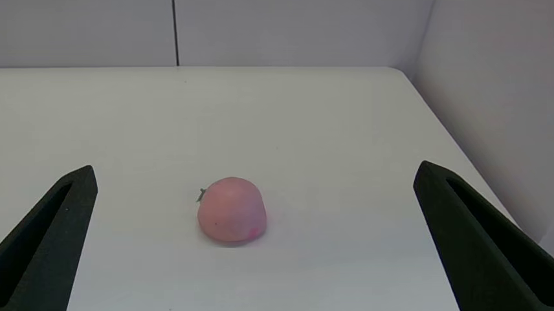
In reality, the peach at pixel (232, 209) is 58 millimeters wide.
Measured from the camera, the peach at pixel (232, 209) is 345 millimeters away.
